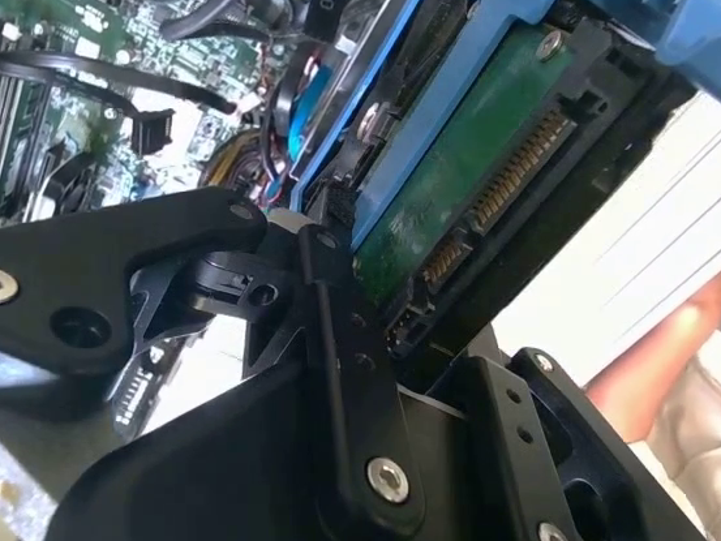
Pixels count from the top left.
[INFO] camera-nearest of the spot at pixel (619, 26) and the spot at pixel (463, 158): the spot at pixel (619, 26)
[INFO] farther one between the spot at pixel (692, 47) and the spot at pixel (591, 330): the spot at pixel (591, 330)
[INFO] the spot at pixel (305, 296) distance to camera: 3.7 inches
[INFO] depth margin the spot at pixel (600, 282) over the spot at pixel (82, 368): 15.3 inches
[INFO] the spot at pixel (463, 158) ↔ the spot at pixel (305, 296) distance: 1.7 inches
